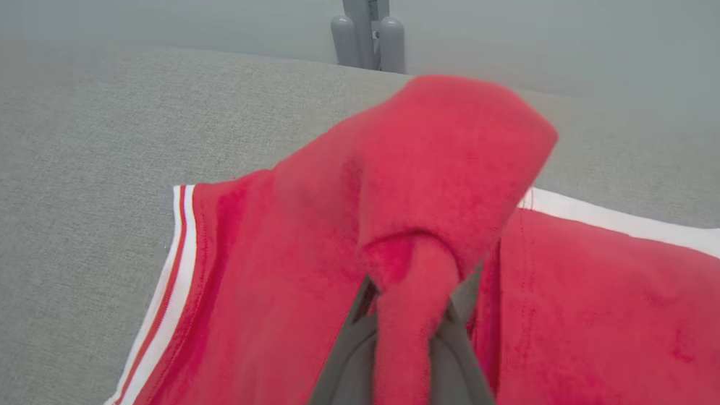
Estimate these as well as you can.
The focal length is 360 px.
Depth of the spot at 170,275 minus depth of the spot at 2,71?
approx. -14.4 cm

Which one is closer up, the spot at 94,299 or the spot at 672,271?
the spot at 672,271

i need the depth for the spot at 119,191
approx. 29.0 cm

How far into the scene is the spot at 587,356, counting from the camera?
approx. 15.3 cm

